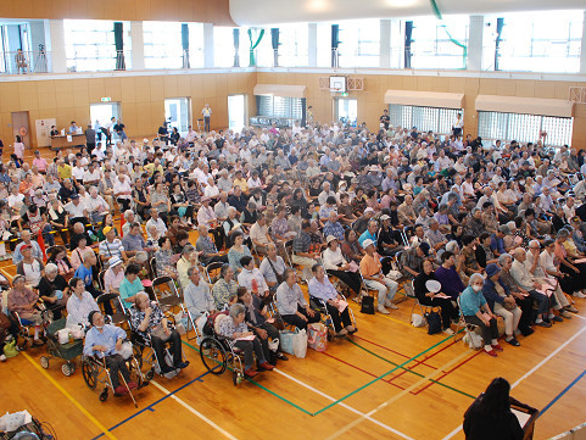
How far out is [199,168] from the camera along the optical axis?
17.8 meters

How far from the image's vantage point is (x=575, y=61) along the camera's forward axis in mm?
23874

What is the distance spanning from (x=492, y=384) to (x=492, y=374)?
348 centimetres

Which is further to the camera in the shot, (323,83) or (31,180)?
(323,83)

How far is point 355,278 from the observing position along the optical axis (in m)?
10.8

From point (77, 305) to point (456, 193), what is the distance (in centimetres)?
916

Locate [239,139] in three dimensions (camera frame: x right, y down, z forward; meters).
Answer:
(-2.09, -3.14, 23.39)

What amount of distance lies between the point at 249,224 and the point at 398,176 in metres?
6.13

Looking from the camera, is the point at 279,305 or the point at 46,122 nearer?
the point at 279,305

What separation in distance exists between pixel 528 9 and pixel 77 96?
20358 mm

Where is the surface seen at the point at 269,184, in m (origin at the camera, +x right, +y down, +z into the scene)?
(-0.63, -0.97, 16.45)

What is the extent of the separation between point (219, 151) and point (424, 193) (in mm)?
9685

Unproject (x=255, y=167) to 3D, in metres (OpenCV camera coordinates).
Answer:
(-1.20, -1.67, 19.14)

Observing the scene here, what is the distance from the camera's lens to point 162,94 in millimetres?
32255

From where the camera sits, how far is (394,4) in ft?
85.7

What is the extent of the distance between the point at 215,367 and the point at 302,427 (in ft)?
6.11

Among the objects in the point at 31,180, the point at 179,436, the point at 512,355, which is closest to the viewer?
the point at 179,436

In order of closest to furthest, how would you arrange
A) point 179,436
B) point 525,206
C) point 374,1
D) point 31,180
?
point 179,436, point 525,206, point 31,180, point 374,1

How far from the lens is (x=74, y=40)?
98.2 feet

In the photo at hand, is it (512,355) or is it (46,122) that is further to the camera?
(46,122)

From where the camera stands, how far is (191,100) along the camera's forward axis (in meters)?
33.7

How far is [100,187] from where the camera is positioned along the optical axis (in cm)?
1686

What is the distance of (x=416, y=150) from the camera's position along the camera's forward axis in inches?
823
